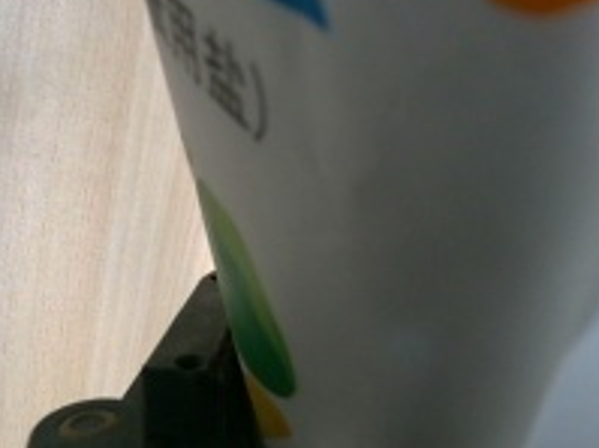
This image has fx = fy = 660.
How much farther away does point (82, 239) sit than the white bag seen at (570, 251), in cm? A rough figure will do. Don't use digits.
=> fifteen centimetres
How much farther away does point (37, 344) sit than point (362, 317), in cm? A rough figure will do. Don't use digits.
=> fourteen centimetres
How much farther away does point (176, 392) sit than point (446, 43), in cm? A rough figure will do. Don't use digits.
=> four centimetres
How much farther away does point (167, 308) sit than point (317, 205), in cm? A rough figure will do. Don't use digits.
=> eighteen centimetres
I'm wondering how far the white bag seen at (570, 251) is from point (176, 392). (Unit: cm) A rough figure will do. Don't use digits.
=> five centimetres
